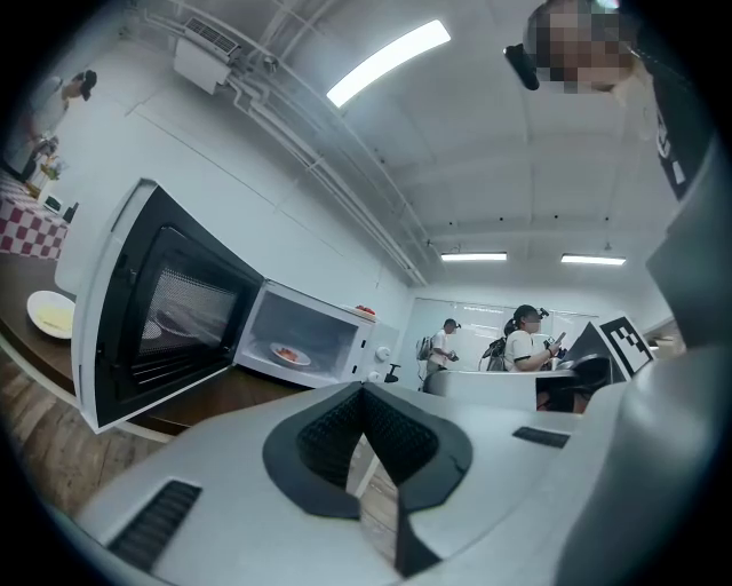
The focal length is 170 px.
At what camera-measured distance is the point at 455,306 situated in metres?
3.59

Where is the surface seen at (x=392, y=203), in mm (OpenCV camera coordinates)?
(493, -1599, 2855)

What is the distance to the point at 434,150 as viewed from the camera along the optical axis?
6.621ft

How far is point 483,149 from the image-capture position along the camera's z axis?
67.09 inches

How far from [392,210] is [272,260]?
6.946ft

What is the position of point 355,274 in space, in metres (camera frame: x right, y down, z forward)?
(-0.182, -0.339, 3.105)

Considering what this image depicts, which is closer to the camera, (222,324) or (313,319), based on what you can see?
(222,324)

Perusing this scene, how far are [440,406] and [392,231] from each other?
11.262 ft

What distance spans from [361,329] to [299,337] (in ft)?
1.03

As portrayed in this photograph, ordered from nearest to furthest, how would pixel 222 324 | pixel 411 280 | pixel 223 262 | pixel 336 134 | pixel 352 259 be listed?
pixel 223 262, pixel 222 324, pixel 336 134, pixel 352 259, pixel 411 280

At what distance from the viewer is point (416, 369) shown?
3.43 m

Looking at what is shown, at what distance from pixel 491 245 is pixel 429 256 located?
55.58 inches

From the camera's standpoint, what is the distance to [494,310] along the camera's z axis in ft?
10.22

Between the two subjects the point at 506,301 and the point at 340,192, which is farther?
the point at 506,301

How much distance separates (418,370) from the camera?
3.41 metres

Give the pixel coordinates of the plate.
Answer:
(289,355)

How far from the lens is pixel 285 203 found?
6.729ft

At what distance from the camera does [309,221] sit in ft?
7.70
